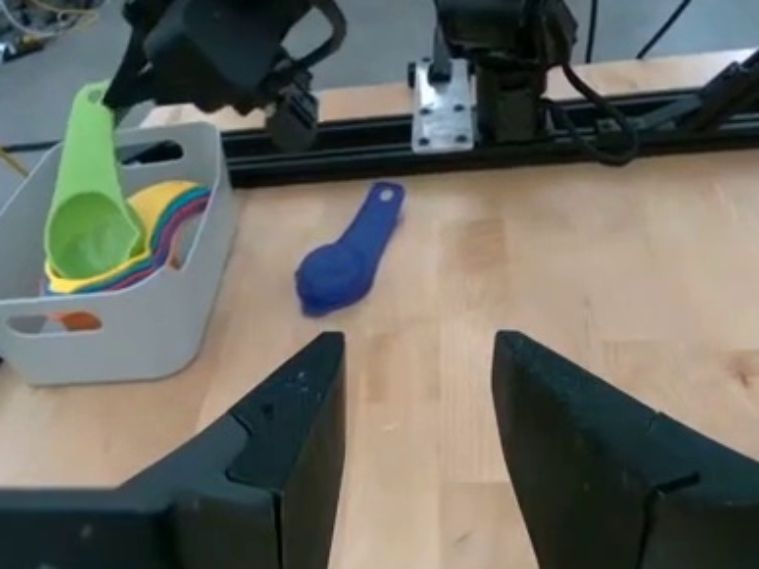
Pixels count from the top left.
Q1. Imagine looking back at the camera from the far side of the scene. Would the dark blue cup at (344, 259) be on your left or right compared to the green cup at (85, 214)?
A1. left

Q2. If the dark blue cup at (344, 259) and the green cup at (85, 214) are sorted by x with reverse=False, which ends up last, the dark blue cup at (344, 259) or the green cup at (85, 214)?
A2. the dark blue cup

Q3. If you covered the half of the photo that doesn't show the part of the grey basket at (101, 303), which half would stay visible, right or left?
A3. left

